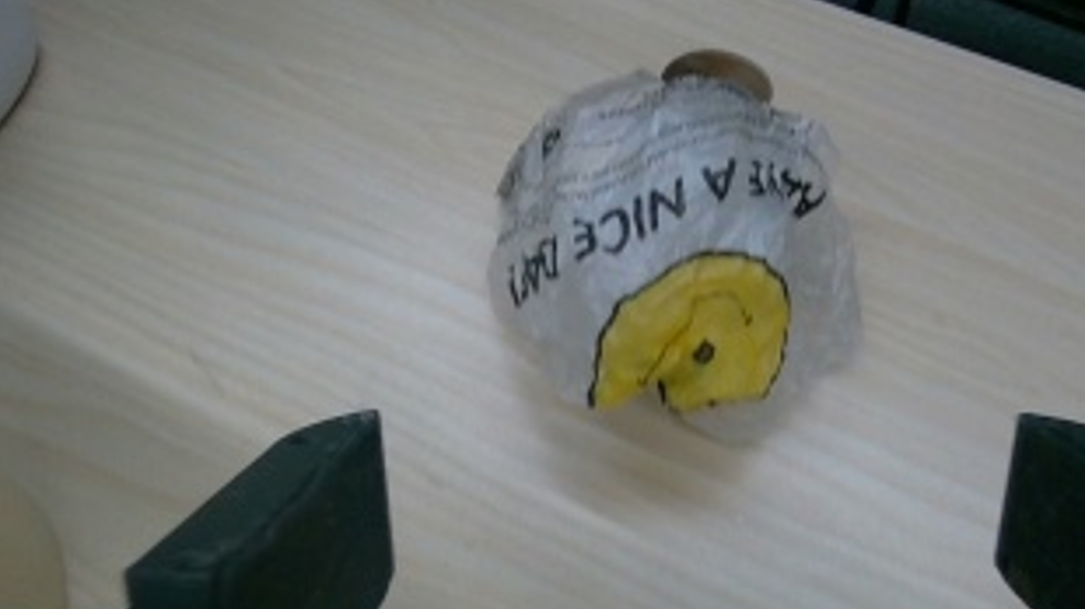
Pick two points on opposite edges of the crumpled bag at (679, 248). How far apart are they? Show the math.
Physical size ≈ 12.6 cm
Opposite edges: (546, 115), (813, 382)
Size in the image = √((813 - 546)² + (382 - 115)²) = 378 px
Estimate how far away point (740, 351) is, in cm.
21.5
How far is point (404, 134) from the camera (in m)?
0.315
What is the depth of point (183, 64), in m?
0.330
